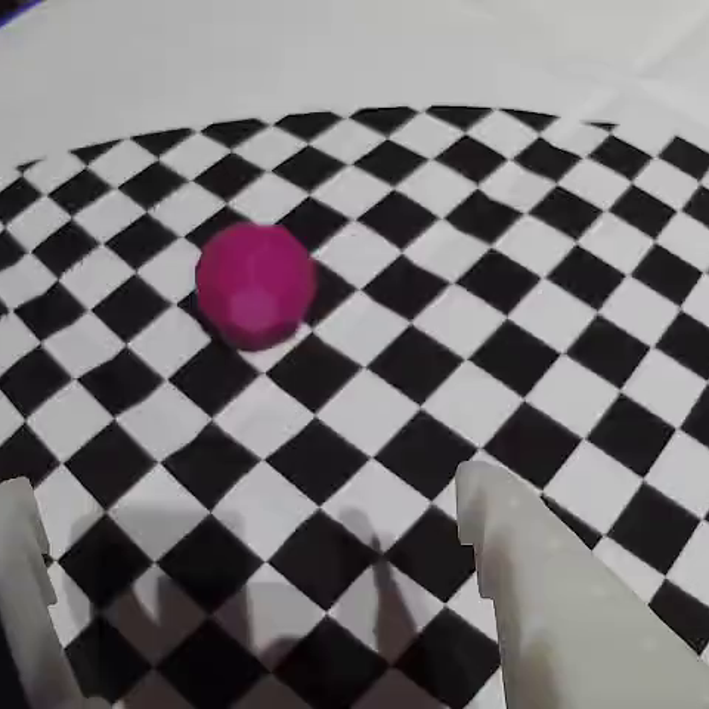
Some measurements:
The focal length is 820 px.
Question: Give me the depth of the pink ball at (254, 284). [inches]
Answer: About 8.1 inches.

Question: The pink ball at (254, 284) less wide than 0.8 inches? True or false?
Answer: False.

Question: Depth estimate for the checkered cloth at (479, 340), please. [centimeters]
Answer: Roughly 23.2 centimeters from the viewpoint.

